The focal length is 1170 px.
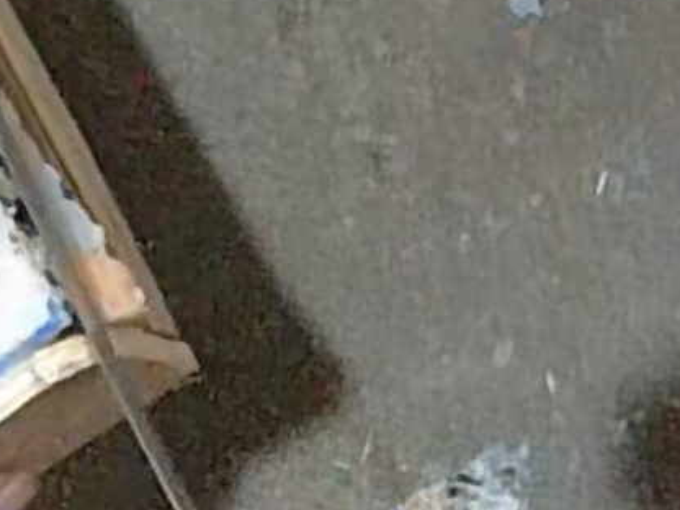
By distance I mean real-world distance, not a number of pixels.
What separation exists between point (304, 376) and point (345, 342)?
0.025m

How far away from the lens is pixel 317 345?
1.842ft

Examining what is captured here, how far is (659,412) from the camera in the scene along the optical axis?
0.540 m

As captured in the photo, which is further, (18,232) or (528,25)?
(528,25)

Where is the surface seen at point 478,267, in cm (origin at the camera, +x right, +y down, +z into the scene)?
(6.6, 0.6, 55.4)

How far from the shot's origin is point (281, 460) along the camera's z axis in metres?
0.558

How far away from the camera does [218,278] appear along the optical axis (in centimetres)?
56.8

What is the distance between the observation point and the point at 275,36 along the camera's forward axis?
0.575 metres

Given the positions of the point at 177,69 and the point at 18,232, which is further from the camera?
the point at 177,69

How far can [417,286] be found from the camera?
55.8 centimetres

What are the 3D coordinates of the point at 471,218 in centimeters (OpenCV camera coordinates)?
(6.3, -1.8, 55.7)

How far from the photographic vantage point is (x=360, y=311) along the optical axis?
56.1 cm

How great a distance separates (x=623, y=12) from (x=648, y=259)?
118mm

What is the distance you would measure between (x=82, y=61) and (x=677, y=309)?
0.307 meters

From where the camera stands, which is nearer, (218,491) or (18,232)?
(18,232)

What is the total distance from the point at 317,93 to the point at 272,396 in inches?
5.80

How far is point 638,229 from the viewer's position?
54.6 centimetres

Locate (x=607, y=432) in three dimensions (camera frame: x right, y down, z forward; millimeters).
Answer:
(124, 82, 541)

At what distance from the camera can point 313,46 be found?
0.572 m

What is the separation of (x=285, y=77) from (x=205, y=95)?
0.131 ft

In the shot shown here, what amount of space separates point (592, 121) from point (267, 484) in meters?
0.231
